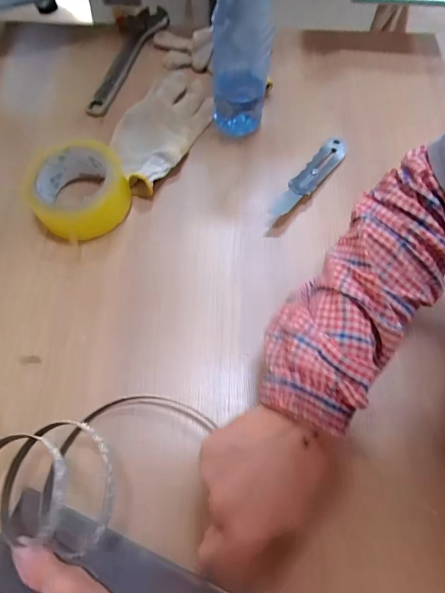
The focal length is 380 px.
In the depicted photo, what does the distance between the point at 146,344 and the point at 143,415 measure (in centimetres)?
8.1

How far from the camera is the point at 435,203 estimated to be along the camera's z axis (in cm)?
28.9

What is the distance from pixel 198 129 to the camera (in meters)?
0.499

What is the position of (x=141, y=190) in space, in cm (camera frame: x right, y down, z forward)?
(-9.7, -12.7, 46.2)

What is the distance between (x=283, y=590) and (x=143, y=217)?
0.383 metres

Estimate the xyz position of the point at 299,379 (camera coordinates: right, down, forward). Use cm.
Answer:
(5.7, 6.2, 28.5)

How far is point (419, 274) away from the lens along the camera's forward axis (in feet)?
0.986

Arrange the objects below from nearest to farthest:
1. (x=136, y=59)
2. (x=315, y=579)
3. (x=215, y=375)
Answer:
(x=315, y=579) → (x=215, y=375) → (x=136, y=59)

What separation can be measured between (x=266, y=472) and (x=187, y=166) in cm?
36.3

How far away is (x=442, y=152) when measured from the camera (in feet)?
0.959

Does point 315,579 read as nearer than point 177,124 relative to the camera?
Yes

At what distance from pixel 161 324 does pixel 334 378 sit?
206mm

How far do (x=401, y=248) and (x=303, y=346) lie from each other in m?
0.108

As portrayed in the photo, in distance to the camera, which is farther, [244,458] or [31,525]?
[31,525]

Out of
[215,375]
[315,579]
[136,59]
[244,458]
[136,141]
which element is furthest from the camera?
[136,59]

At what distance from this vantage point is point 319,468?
0.284 meters

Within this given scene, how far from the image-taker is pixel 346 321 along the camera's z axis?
29.4 cm

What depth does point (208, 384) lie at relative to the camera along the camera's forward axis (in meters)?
0.394

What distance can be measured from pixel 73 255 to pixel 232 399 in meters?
0.232

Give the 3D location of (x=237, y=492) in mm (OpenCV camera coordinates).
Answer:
(11, 134, 264)

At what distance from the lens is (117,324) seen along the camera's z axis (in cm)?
41.1

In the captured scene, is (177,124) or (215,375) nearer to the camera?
(215,375)

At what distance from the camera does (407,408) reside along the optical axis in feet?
1.211
